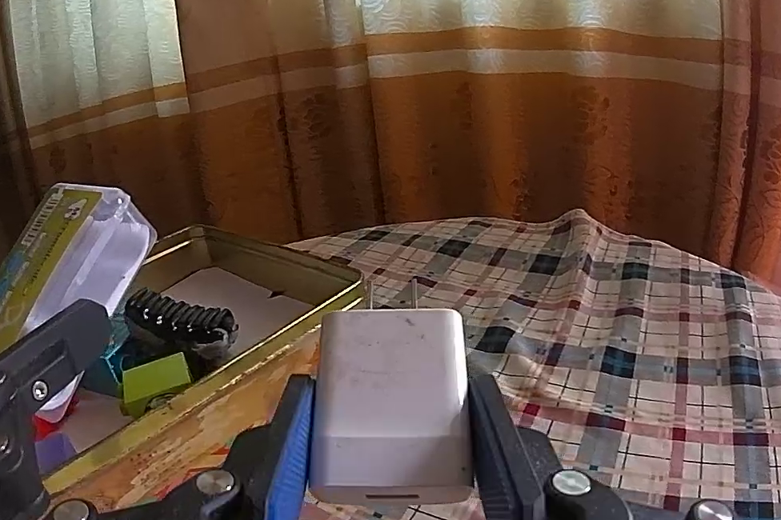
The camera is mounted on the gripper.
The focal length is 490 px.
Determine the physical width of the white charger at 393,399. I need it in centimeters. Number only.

3.5

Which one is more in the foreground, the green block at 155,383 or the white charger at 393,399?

white charger

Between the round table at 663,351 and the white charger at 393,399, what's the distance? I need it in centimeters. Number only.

23.4

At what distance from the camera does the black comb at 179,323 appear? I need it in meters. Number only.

0.264

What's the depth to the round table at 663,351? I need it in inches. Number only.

10.6

